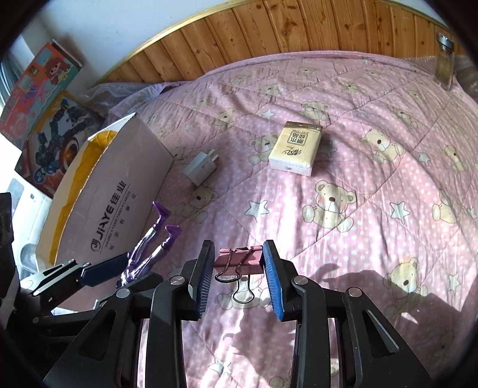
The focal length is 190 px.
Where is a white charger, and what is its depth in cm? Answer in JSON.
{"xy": [200, 169], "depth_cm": 25.5}
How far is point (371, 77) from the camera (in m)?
0.269
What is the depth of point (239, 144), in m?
0.282
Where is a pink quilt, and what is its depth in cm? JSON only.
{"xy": [394, 177], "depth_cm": 16.7}
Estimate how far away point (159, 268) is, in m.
0.219
